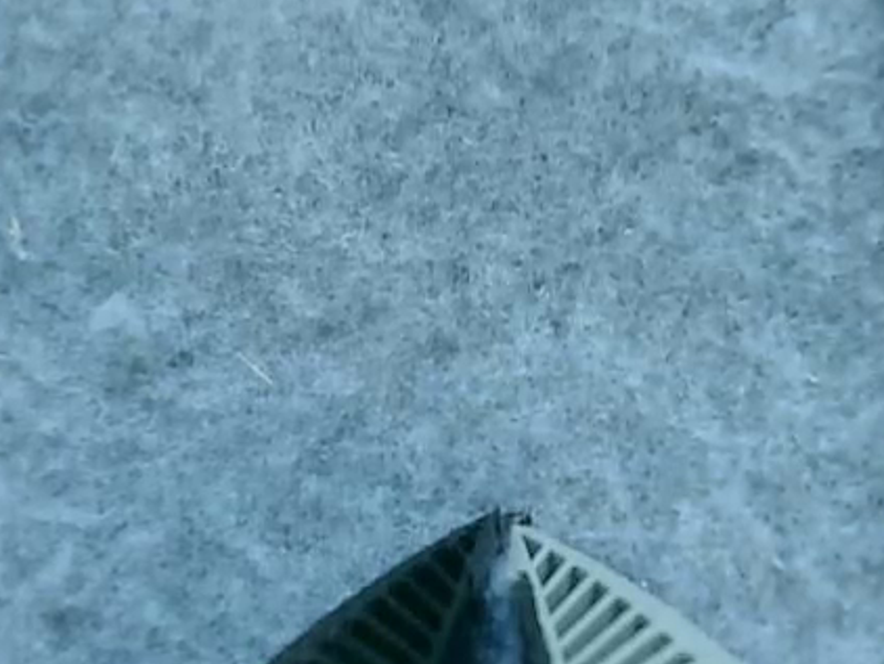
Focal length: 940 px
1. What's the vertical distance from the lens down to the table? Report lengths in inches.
It's 5.1 inches up.
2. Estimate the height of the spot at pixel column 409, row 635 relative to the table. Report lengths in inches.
It's 1.0 inches up.
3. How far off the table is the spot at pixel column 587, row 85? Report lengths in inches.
Its height is 0.0 inches.
